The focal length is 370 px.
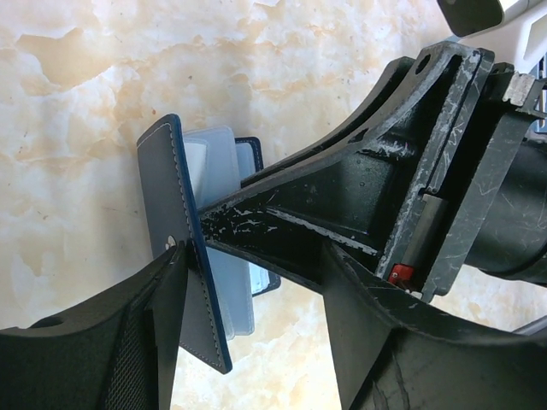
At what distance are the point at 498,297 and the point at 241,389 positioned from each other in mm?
358

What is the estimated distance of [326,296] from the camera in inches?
5.40

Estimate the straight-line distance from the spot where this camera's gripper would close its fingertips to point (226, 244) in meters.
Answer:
0.014

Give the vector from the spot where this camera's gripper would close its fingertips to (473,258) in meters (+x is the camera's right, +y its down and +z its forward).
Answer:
(0.088, 0.002, 0.003)

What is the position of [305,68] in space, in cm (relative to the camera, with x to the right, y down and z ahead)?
(2.4, -10.3, 28.0)

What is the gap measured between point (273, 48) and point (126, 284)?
0.216 meters

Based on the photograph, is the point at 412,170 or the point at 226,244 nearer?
the point at 412,170

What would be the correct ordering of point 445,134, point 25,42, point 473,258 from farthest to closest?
point 25,42
point 473,258
point 445,134

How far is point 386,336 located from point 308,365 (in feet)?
0.711

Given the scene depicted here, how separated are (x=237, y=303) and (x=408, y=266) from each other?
86 mm

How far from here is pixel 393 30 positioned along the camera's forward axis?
0.348 m

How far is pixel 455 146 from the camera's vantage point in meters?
0.129

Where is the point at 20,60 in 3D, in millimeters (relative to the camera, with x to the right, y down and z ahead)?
(-122, -70, 170)

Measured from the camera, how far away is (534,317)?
50.6cm

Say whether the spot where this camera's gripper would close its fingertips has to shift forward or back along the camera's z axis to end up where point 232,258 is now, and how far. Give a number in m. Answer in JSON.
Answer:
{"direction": "forward", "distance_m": 0.032}

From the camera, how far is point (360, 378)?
9.4cm

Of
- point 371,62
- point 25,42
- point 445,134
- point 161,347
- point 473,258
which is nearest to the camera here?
point 161,347

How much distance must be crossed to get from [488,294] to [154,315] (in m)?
0.444

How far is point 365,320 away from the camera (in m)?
0.089

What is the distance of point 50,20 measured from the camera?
0.179 metres

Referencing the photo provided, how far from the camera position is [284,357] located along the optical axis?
0.258 m

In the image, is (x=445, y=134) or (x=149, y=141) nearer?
(x=445, y=134)

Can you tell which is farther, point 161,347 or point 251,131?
point 251,131

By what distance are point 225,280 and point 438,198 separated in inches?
4.05

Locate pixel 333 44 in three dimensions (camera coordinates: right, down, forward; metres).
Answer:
(0.048, -0.129, 0.300)

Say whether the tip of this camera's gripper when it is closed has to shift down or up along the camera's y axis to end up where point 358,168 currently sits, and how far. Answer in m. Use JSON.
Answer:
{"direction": "up", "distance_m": 0.033}

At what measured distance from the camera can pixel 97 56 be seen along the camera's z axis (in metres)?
0.191
